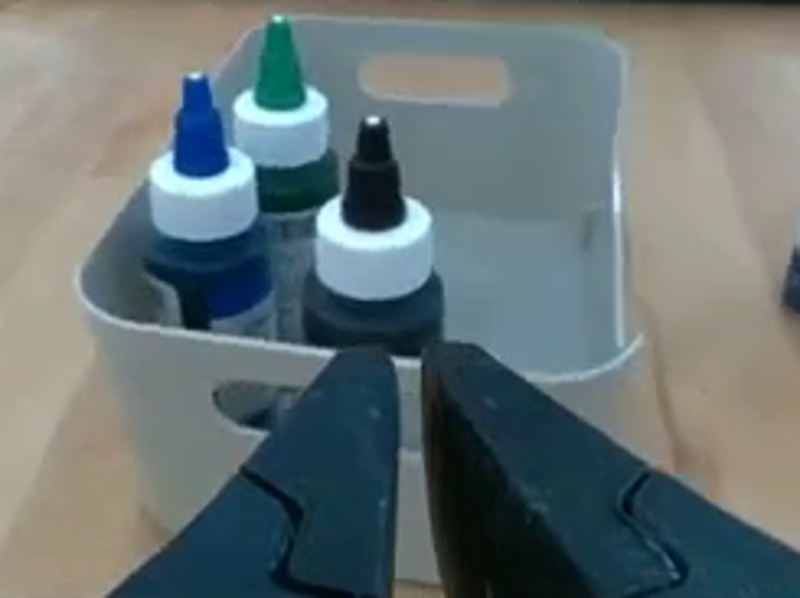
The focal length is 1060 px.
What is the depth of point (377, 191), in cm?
25.5
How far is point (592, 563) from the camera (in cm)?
6.3
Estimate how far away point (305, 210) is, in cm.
30.0
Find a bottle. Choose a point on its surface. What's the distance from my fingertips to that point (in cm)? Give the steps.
Where the fingertips would meet: pixel (397, 371), depth ≈ 11.0 cm
Bottle: pixel (207, 253), depth ≈ 27.3 cm
Ahead = object depth - fingertip depth = 27.3 - 11.0 = 16.3 cm
Right of the fingertips ≈ -3.4 cm
Down from the fingertips ≈ -0.2 cm
Straight-line distance = sqrt(ahead^2 + right^2 + down^2) = sqrt(16.3^2 + (-3.4)^2 + (-0.2)^2) = 16.7 cm
